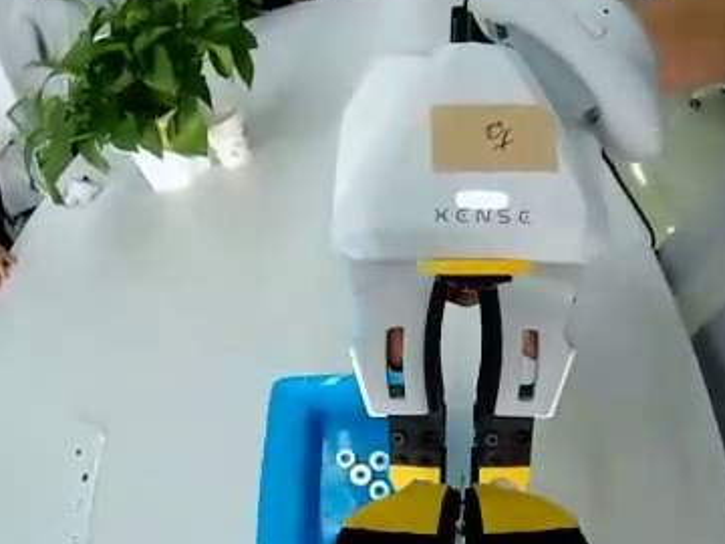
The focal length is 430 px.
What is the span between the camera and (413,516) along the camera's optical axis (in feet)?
0.281

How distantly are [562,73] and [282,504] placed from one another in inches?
11.53

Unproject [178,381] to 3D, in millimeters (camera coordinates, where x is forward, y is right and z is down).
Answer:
(385, -188, 103)

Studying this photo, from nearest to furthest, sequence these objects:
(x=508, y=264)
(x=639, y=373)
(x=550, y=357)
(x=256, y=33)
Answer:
(x=508, y=264)
(x=550, y=357)
(x=639, y=373)
(x=256, y=33)

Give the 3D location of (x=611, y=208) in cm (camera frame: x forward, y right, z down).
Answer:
(39.6, 26.3, -7.2)

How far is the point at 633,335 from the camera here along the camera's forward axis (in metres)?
0.300

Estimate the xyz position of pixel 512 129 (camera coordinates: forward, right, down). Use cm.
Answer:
(7.6, 2.8, -2.8)

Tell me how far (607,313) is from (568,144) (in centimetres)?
30.3

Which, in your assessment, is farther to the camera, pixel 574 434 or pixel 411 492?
pixel 574 434

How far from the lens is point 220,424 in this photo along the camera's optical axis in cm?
34.6

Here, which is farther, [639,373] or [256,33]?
[256,33]

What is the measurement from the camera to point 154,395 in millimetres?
382

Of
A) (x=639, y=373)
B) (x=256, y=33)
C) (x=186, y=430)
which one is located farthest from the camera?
(x=256, y=33)

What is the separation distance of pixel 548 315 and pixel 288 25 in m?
1.346

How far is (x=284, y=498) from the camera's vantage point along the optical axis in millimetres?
266

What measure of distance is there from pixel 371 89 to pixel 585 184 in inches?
2.31

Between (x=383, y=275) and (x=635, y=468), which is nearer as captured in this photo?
(x=383, y=275)

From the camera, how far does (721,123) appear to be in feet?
4.987

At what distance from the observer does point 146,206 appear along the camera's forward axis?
62.0 centimetres

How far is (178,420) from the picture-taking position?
0.358 meters

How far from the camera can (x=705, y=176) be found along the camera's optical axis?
4.305 feet

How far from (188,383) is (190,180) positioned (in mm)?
365

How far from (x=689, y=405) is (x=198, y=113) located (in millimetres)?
614
